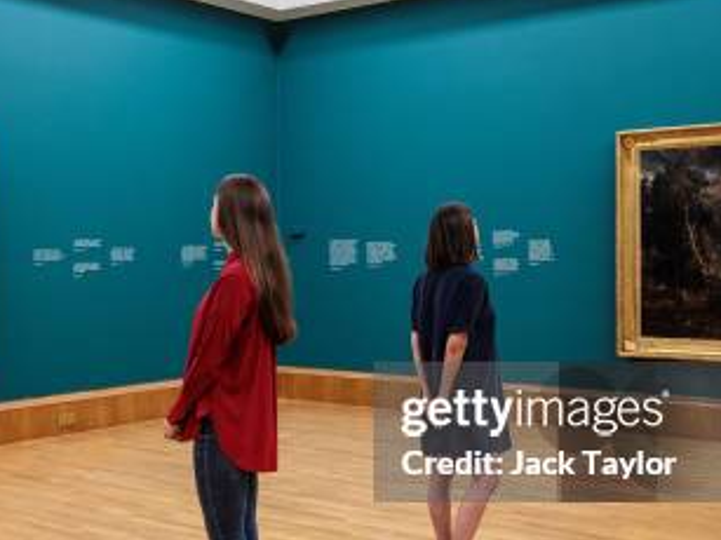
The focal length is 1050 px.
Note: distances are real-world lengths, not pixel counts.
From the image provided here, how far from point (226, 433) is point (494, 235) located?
9.71 meters

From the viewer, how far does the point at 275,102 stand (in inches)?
625

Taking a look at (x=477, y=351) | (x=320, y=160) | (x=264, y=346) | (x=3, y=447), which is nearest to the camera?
(x=264, y=346)

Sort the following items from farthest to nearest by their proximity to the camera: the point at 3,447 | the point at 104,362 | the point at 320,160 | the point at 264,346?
the point at 320,160 → the point at 104,362 → the point at 3,447 → the point at 264,346

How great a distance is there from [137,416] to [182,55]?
16.3ft

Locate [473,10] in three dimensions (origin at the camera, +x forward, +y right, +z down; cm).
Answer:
(1395, 145, -340)

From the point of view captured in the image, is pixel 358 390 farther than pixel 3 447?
Yes

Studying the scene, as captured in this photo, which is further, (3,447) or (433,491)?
(3,447)

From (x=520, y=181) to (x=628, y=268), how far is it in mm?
1840

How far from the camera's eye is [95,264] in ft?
42.3

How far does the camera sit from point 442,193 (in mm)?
14226

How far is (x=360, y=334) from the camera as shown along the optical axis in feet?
49.1

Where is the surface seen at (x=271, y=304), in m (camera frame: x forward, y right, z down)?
(4.45, -0.38, 0.15)

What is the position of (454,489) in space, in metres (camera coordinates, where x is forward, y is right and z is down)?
(9.18, 0.80, 1.90)

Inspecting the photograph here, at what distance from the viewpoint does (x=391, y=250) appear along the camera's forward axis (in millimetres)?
14731

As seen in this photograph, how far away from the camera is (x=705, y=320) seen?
12.1m

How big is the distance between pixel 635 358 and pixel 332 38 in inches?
246

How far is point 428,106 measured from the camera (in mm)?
14351

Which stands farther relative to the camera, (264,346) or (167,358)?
(167,358)

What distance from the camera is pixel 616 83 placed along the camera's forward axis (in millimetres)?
12889

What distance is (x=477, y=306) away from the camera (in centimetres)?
596

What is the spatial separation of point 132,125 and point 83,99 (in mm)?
883

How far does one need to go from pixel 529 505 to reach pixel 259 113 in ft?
27.9
